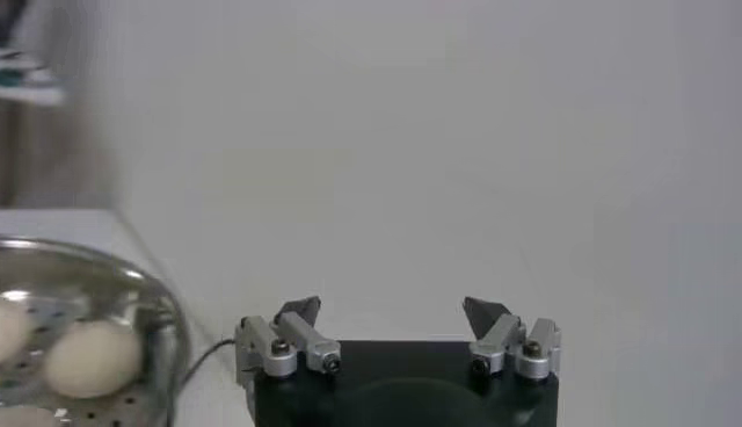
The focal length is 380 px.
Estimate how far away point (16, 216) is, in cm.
71.6
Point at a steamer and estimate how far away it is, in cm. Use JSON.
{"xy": [157, 304], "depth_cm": 39.2}
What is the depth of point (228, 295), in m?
0.637
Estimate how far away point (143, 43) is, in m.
0.802
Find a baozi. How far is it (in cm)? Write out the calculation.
Pixel: (94, 357)
Endpoints: (92, 321), (92, 397)
Span in the image = 397 - 321 = 76 px
Physical span: about 6.8 cm
Depth = focal length * physical span / span in the image = 380 * 6.8 / 76 = 34.0 cm
